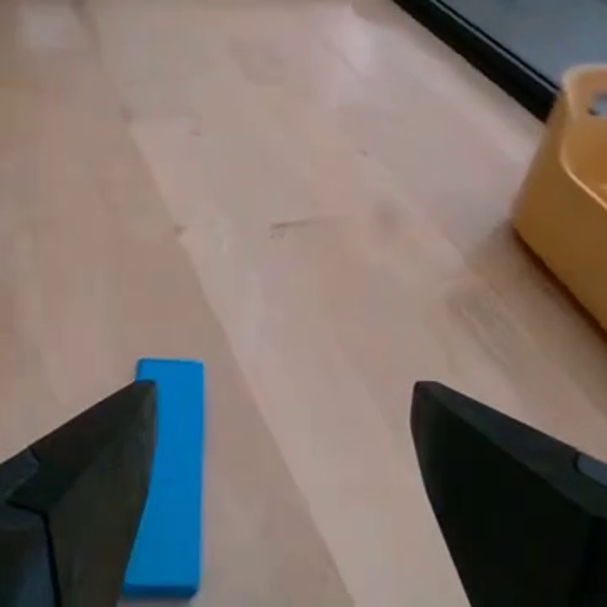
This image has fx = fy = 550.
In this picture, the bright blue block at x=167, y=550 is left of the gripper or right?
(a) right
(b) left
b
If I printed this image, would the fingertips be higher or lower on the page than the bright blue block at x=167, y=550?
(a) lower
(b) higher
b
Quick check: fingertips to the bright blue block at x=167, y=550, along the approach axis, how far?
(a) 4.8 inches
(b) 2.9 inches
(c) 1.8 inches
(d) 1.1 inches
d
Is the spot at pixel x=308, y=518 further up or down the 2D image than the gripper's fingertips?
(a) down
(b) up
a
